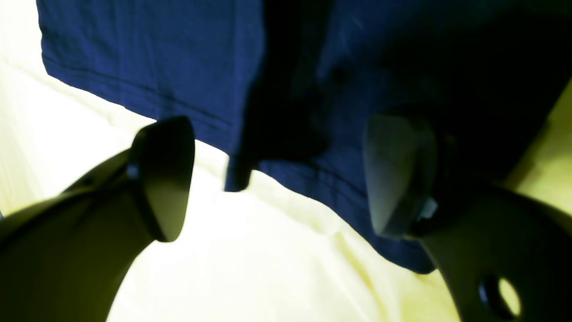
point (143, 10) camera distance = 0.178 m
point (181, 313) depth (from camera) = 0.332 m
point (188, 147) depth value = 0.103 m
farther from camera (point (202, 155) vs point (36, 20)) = Point (36, 20)
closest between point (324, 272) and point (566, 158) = Point (566, 158)
